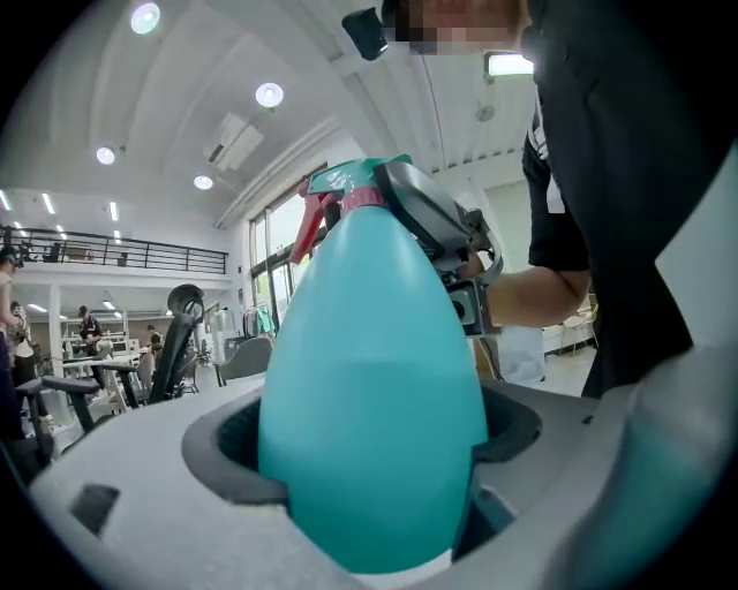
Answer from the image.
Estimate depth: pixel [376, 160]. No need to be exact. Tell me briefly.
The camera sees pixel [376, 160] at a depth of 11 centimeters.
Estimate depth: pixel [394, 148]. No need to be exact. Answer in a sentence.
From the viewpoint of this photo, pixel [394, 148] is 196 centimeters away.
Give me the range from the camera to pixel [415, 161]. No need to be exact. Tell me briefly.
The scene depth at pixel [415, 161] is 217 centimeters.
Is pixel [301, 247] more in the foreground than pixel [291, 281]? Reply YES or NO.
YES
what depth is pixel [379, 183] at
No need to be exact. Tell me briefly.
The camera's distance to pixel [379, 183] comes out to 9 centimeters.
Give the depth of pixel [384, 189] relative to the camera. No need to be exact. Answer in a sentence.
Relative to the camera, pixel [384, 189] sits at a depth of 9 centimeters.
